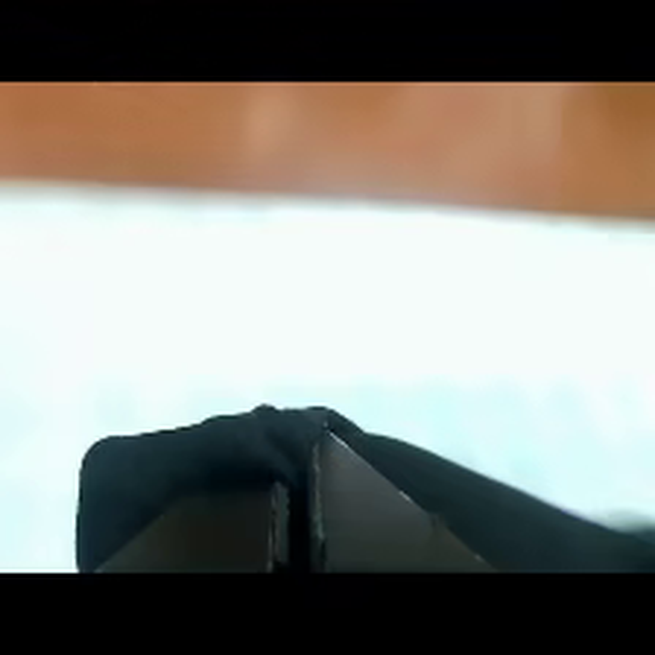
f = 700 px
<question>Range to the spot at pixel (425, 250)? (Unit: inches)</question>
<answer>29.2 inches</answer>
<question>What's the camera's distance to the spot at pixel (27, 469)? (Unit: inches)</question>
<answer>19.9 inches</answer>
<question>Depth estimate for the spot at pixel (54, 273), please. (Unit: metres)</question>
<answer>0.589 metres</answer>
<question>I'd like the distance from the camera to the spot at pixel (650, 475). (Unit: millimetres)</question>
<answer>705 millimetres</answer>
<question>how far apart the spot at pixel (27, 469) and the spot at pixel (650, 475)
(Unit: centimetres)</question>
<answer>58.3 centimetres</answer>
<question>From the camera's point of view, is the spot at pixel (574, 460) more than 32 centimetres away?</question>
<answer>yes</answer>
